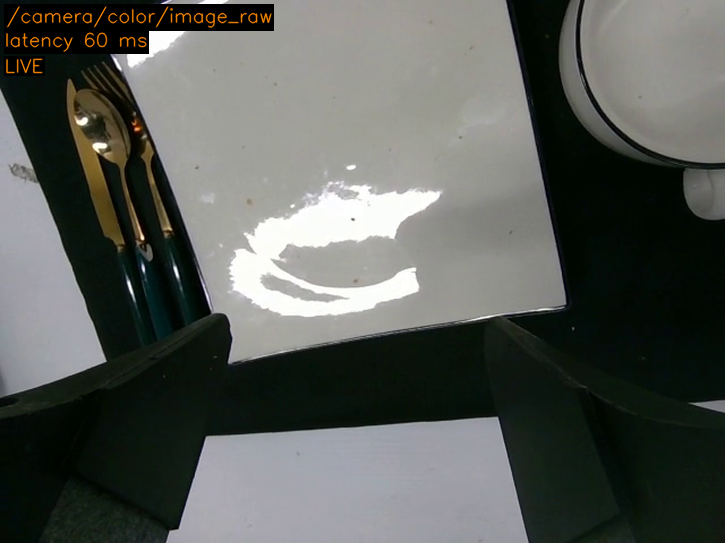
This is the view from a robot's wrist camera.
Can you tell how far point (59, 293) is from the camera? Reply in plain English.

Around 35 centimeters.

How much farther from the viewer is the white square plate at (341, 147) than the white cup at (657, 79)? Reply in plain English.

About 5 centimeters further away.

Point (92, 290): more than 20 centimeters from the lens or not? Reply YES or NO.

YES

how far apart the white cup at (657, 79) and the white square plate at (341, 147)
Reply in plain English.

Close to 16 centimeters.

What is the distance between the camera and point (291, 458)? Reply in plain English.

It's about 33 centimeters away.

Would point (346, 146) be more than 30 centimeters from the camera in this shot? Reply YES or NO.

NO

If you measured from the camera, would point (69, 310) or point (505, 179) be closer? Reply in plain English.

point (505, 179)

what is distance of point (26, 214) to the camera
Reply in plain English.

Somewhere near 34 centimeters.

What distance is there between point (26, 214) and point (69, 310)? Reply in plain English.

The distance is about 8 centimeters.

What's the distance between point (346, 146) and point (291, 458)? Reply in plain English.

It's about 23 centimeters.

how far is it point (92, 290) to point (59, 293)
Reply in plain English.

Straight line: 4 centimeters.

